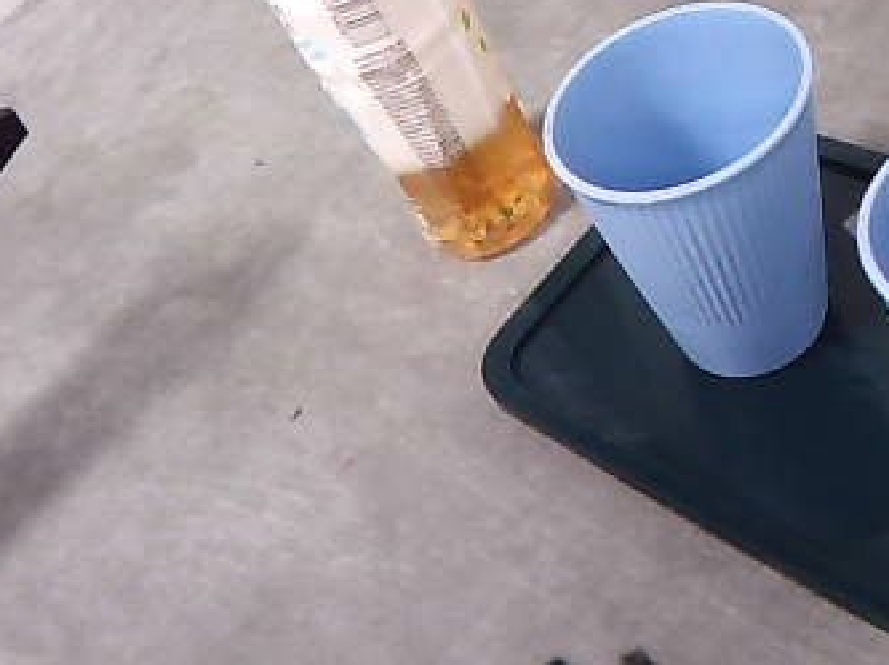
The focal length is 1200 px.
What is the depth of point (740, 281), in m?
0.377
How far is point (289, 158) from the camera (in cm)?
60.5
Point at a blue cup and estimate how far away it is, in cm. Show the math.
Location: (682, 129)
Edges: (670, 8), (698, 365)
Span in pixels = sqrt((698 - 670)**2 + (365 - 8)**2) = 358 px
Real span ~ 11.9 cm
Depth = focal length * real span / span in pixels = 1200 * 11.9 / 358 = 39.9 cm
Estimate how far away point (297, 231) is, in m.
0.569
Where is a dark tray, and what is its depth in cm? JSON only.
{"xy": [823, 466], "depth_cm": 39.5}
